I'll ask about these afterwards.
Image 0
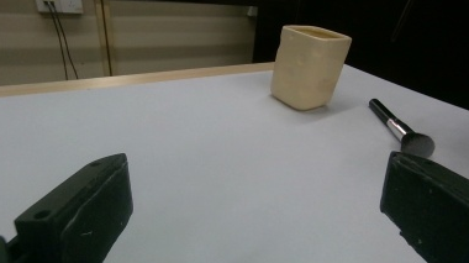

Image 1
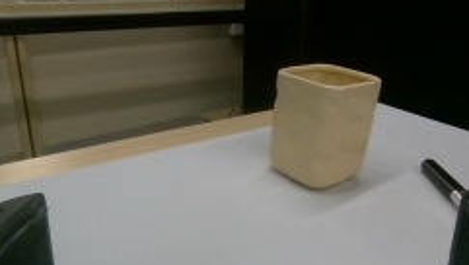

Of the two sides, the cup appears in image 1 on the right.
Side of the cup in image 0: right.
